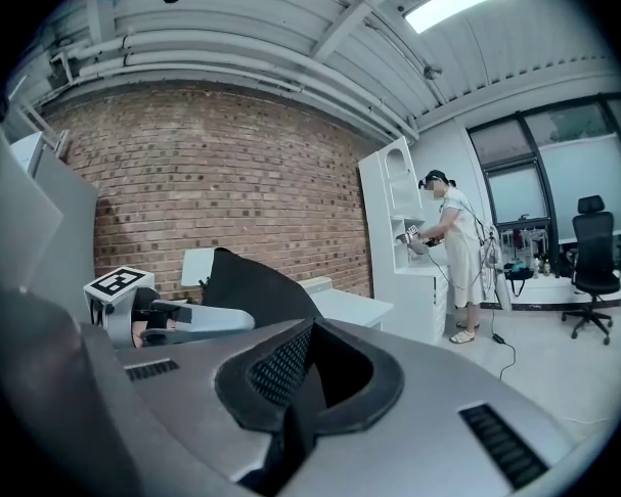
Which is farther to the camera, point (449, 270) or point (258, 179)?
point (449, 270)

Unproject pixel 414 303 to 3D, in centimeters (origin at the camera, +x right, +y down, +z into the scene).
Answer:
(86.1, 46.1, 110.2)

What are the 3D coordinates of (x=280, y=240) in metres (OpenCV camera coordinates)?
(-0.212, -0.054, 1.089)

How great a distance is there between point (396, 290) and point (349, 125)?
1.96 metres

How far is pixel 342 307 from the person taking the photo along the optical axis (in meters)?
0.78

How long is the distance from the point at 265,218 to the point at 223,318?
38.32 inches

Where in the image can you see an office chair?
(597, 258)

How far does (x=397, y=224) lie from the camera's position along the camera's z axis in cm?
136.2

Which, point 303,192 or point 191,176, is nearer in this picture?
point 191,176

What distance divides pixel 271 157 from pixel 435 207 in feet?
7.09

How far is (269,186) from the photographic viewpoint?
1059 millimetres

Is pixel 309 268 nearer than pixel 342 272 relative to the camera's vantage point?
Yes

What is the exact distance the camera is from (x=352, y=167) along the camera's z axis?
1.52m

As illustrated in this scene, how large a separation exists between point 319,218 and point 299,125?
0.92m

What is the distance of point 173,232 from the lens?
0.74 m

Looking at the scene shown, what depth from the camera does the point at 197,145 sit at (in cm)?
79.9

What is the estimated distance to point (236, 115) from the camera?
0.93 metres

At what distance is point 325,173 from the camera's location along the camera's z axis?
4.350ft

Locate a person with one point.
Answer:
[451, 258]
